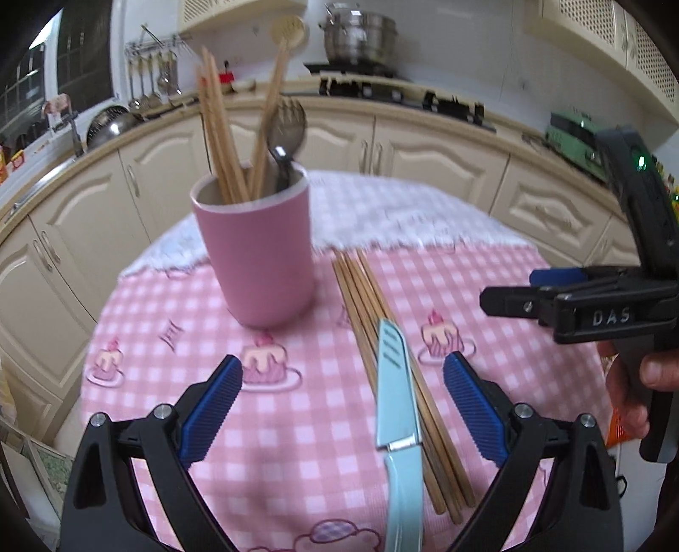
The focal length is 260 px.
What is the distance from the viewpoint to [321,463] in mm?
137

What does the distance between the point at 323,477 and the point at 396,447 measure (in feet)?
0.16

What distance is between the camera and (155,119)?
700 millimetres

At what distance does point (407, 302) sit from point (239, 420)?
0.564 feet

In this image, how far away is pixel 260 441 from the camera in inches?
5.64

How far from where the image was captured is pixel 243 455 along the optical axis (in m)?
0.14

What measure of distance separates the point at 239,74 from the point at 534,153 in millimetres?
1721

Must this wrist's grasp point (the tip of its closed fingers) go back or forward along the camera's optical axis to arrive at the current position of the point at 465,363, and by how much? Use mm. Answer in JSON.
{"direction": "back", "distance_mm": 32}

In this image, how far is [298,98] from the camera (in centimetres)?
70.4

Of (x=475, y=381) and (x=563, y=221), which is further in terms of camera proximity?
(x=563, y=221)

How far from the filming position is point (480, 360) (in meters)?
0.19

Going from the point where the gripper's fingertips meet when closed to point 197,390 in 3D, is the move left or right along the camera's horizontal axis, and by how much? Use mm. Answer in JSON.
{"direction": "left", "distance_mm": 54}

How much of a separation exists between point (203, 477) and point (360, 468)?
0.10 metres

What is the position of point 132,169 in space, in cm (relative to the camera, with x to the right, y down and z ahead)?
(-81.7, -44.6, 69.5)

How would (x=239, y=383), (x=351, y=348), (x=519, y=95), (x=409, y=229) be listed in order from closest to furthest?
(x=239, y=383) → (x=351, y=348) → (x=409, y=229) → (x=519, y=95)

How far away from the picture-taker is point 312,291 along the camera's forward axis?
0.743 feet

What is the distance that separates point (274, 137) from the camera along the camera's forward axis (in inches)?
6.70

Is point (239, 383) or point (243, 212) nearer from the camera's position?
point (239, 383)

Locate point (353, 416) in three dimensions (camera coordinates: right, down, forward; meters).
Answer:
(0.008, 0.090, 0.161)

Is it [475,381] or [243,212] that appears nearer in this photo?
[475,381]

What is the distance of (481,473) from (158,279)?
1.132 feet

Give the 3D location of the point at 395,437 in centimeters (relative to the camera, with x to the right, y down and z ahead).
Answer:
(3.3, 9.5, 14.1)

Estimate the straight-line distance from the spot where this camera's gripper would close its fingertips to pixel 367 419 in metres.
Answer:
0.07

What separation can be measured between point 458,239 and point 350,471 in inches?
10.95

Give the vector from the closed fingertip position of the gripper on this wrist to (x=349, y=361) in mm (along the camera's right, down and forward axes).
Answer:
(6, 23, 61)

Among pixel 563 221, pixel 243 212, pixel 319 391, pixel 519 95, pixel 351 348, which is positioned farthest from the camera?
pixel 519 95

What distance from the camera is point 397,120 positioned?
0.64 meters
